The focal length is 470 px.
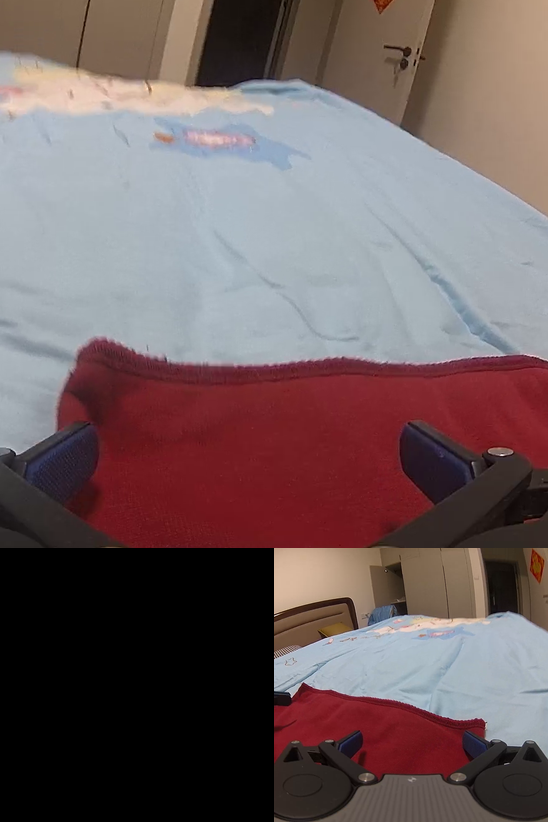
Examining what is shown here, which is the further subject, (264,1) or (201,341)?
(264,1)

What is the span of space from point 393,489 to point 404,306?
0.204m

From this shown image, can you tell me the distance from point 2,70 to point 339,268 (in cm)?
130.2

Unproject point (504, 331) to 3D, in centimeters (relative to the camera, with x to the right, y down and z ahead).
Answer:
(19.5, 4.5, 35.8)

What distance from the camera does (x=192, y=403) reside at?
0.636 ft

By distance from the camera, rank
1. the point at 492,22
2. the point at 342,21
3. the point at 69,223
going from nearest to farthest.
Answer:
the point at 69,223
the point at 492,22
the point at 342,21

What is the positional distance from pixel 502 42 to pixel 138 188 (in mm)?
2129

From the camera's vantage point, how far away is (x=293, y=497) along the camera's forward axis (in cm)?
15.3

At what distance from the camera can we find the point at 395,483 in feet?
0.540

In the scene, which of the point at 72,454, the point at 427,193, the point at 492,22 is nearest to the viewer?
the point at 72,454

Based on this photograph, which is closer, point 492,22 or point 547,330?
point 547,330

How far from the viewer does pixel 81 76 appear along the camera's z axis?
1258 mm

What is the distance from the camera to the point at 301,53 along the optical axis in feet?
12.230

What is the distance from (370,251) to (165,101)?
31.87 inches

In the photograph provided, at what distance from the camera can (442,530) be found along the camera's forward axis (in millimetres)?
66

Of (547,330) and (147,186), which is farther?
(147,186)

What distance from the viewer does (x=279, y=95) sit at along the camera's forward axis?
1443mm

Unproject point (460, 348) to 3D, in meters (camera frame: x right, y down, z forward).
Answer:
(0.135, 0.052, 0.315)

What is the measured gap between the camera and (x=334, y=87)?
2.643 meters

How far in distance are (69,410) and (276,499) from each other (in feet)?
0.300

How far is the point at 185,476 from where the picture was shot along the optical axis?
161mm

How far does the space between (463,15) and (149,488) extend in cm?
266.4

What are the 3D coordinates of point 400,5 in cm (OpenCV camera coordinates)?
(64.9, -137.7, 203.9)
